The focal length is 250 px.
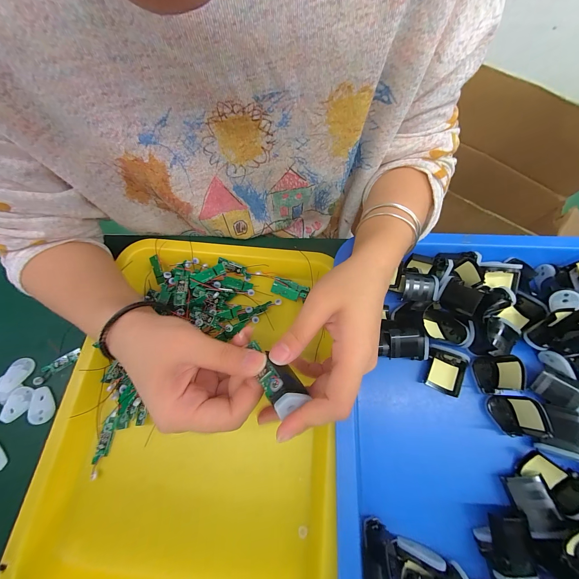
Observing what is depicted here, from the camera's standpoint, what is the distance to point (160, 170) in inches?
8.60

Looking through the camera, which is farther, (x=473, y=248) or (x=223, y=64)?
(x=473, y=248)

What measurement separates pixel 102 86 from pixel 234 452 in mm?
319

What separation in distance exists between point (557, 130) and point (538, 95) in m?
0.10

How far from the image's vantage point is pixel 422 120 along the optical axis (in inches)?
9.32

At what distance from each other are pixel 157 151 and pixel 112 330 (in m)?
0.15

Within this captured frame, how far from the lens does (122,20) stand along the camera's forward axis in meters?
0.14

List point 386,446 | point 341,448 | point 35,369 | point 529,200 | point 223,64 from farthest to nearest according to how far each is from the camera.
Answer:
point 529,200, point 35,369, point 386,446, point 341,448, point 223,64

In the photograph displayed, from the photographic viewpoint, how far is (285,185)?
264mm

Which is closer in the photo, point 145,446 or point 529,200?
point 145,446

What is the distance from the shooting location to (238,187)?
0.25 m

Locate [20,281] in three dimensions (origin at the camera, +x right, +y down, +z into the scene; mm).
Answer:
(-246, -8, 229)

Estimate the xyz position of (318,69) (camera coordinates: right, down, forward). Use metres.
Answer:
(0.021, -0.161, 0.183)

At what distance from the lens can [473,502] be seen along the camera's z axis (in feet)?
0.73

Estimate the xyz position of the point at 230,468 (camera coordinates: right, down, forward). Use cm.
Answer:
(-5.8, 17.6, 24.7)

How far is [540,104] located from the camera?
65.6cm

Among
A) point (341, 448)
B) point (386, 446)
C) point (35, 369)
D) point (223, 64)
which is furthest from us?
point (35, 369)

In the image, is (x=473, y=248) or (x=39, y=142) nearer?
(x=39, y=142)

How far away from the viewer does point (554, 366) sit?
0.828 ft

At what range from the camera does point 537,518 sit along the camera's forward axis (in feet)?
0.70

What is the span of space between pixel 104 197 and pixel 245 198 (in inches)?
5.17

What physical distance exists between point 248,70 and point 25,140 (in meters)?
0.16

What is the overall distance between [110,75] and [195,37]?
0.205ft
